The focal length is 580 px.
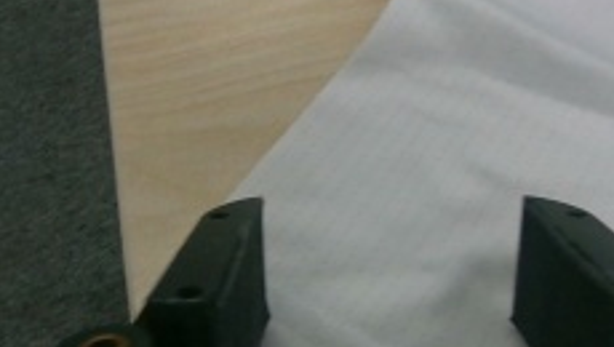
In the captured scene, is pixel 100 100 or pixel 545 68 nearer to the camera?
pixel 545 68

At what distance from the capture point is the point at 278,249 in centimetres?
12.5

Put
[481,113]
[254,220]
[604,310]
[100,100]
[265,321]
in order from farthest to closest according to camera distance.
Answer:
[100,100] > [481,113] > [265,321] > [254,220] > [604,310]

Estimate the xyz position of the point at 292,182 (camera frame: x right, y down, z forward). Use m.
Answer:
(-0.003, 0.002, 0.133)

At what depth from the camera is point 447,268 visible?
12.0 centimetres

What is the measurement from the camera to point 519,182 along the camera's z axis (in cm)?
12.8

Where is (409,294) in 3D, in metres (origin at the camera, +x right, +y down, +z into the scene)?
(0.021, 0.025, 0.118)

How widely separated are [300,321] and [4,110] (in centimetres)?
100.8

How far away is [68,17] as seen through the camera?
1.081 metres

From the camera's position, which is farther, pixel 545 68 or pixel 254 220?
pixel 545 68

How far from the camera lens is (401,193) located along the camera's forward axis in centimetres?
12.9

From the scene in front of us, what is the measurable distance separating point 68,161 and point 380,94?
876 millimetres

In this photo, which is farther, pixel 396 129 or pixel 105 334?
pixel 396 129

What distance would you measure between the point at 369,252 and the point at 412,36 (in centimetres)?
6.0

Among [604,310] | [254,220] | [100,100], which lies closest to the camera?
[604,310]

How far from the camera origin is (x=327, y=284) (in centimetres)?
12.0

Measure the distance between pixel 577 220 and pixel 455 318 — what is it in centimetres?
3.8

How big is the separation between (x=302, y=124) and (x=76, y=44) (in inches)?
39.93

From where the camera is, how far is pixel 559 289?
80 mm

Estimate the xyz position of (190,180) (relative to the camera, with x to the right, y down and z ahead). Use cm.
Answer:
(-2.6, 0.2, 13.6)

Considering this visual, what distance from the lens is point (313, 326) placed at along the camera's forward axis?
11.6 centimetres

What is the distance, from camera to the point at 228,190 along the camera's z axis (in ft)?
0.437

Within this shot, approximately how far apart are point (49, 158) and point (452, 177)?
0.912 m
